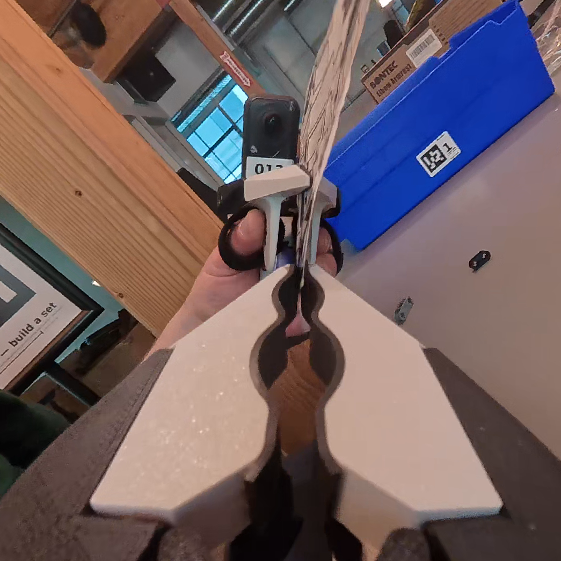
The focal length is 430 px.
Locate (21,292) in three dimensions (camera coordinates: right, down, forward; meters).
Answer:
(-0.411, 0.022, 0.705)

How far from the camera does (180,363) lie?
0.091 metres

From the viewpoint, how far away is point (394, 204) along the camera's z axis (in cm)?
49.9

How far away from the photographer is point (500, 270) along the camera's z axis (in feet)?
0.898

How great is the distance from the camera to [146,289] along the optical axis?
0.700 meters

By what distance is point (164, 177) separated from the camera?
0.741 m

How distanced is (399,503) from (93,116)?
2.405 ft

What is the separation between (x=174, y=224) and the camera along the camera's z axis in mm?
668

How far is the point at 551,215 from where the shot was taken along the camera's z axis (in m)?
0.282

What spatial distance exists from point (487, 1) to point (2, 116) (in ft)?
2.712

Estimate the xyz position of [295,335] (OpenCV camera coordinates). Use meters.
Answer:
(0.011, 0.041, 0.313)

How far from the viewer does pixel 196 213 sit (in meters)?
0.748

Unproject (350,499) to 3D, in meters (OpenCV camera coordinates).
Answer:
(0.011, 0.036, 0.068)

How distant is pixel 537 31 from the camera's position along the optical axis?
52.9cm
